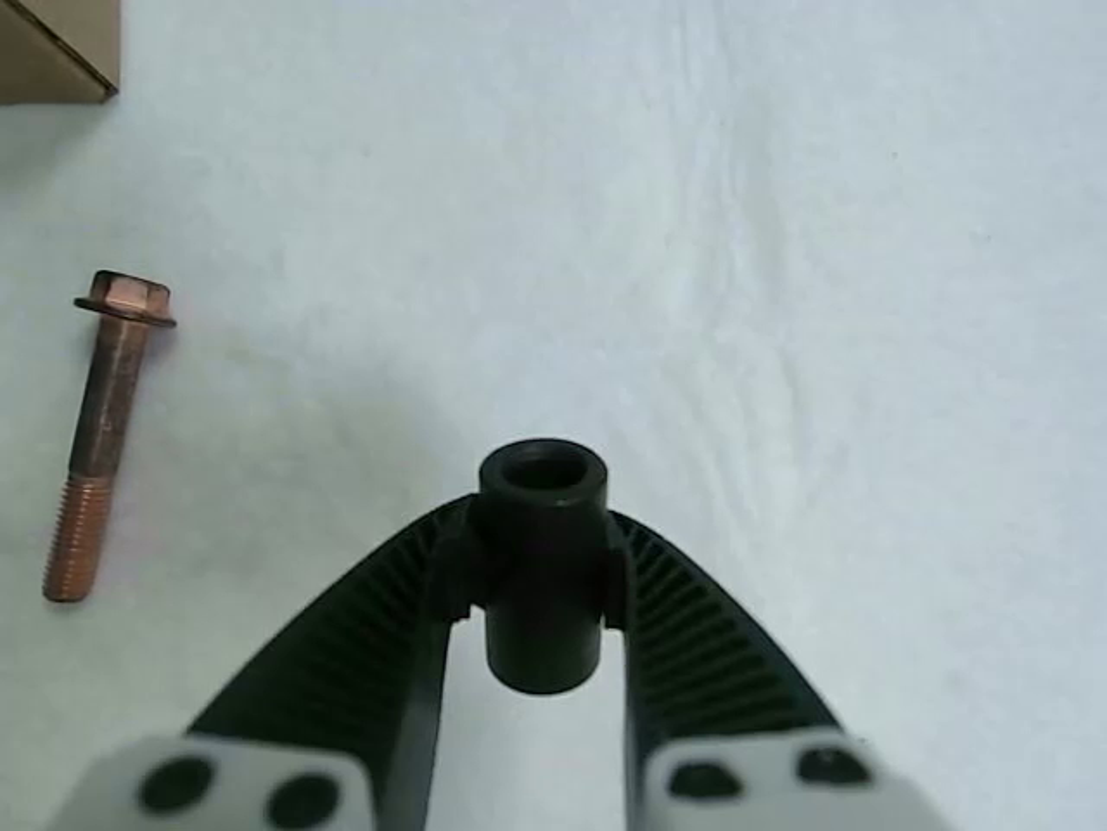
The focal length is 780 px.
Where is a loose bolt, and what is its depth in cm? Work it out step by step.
Position in the image: (104, 435)
Opposite edges: (95, 583), (129, 275)
Apparent size = sqrt((129 - 95)^2 + (583 - 275)^2) = 310 px
Physical size: about 7.1 cm
Distance = focal length * physical size / apparent size = 780 * 7.1 / 310 = 17.9 cm
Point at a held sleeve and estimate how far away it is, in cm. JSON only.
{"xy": [545, 521], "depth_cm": 11.8}
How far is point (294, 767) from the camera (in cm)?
7.5
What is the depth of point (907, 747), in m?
0.178
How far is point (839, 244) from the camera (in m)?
0.183
